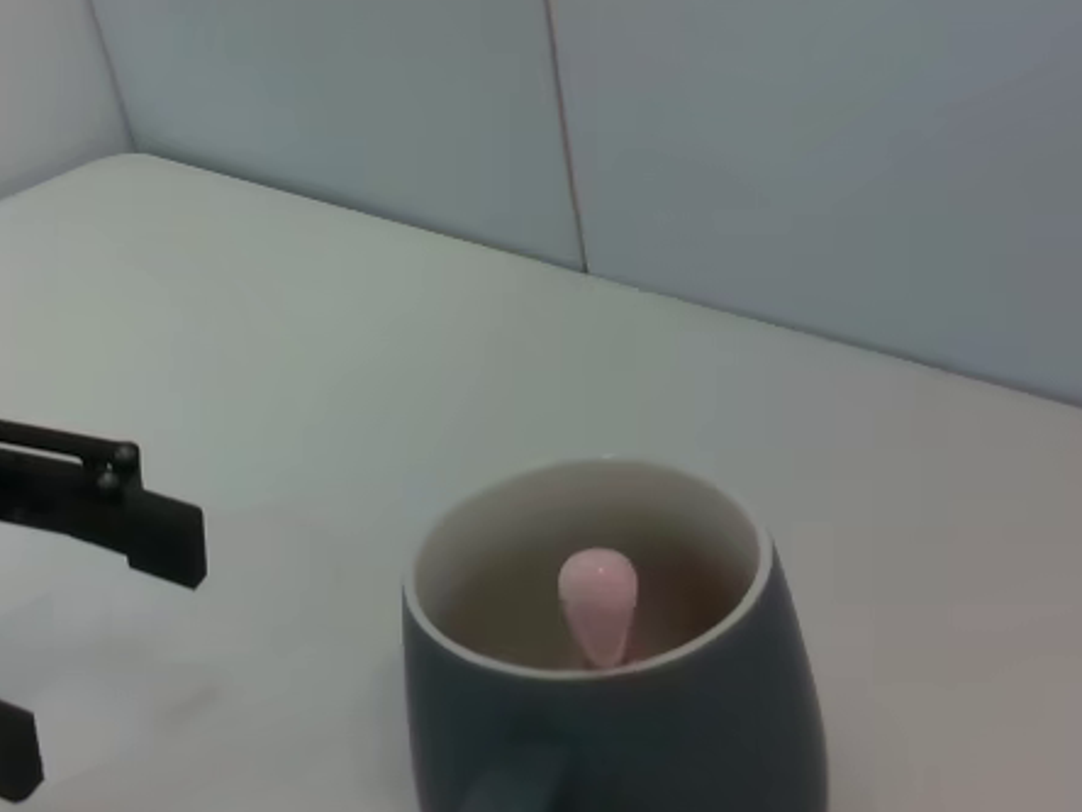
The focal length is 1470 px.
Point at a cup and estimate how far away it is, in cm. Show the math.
Position in the image: (656, 783)
Edge pixels: (408, 686), (812, 686)
Size in the image = 812 - 408 = 404 px
Real size: about 9.0 cm
Depth = focal length * real size / size in the image = 1470 * 9.0 / 404 = 32.7 cm
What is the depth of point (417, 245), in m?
0.72
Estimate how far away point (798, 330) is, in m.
0.57
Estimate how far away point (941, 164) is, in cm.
49.2
